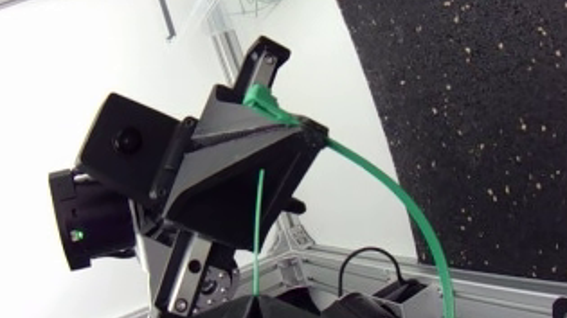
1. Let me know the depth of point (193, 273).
7.3 inches
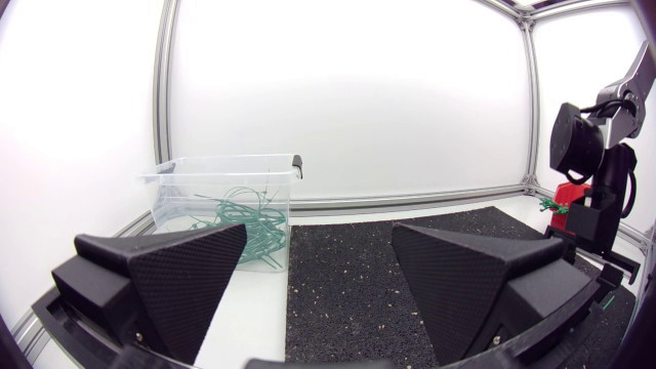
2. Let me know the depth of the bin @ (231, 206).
12.6 inches
